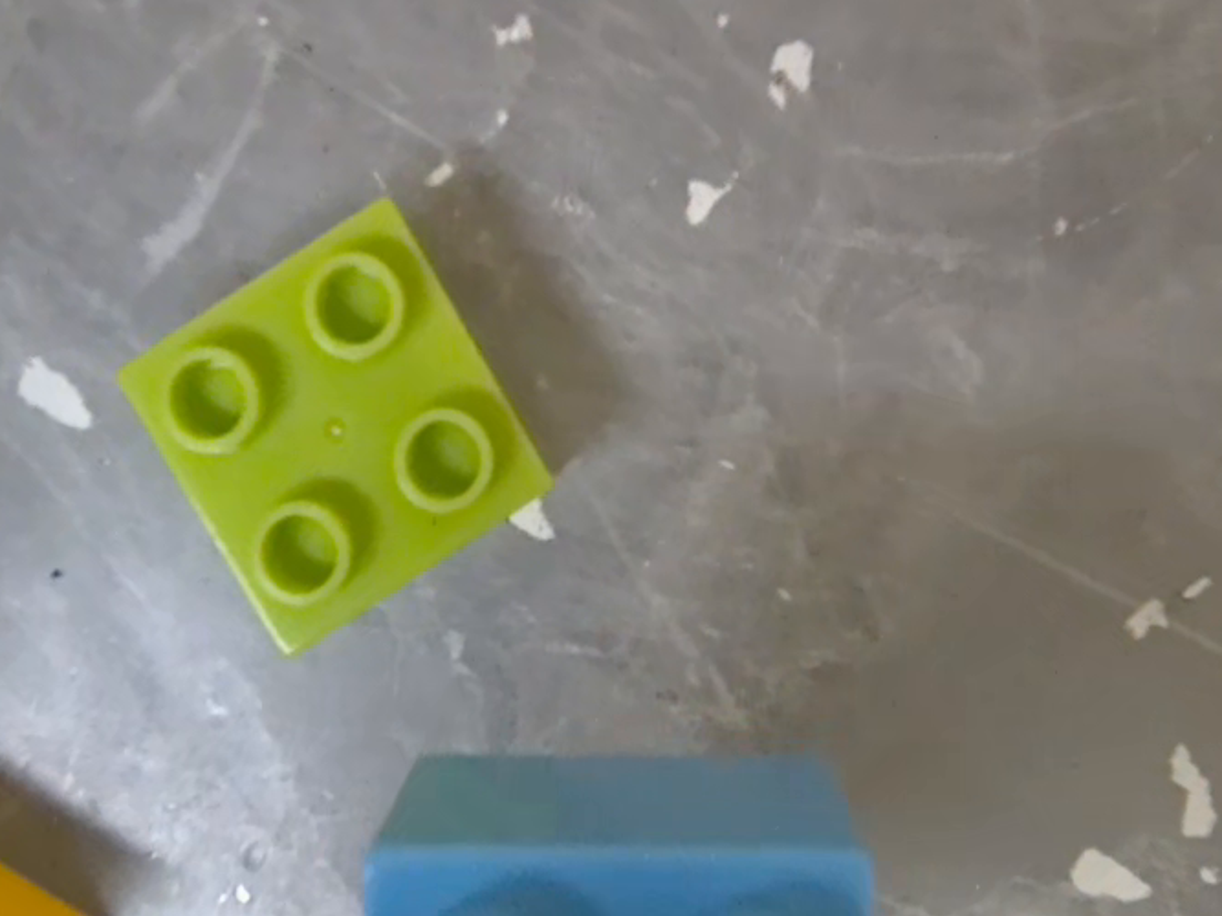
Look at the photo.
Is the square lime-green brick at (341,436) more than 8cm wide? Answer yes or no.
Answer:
no
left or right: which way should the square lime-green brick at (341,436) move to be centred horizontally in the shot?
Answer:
right
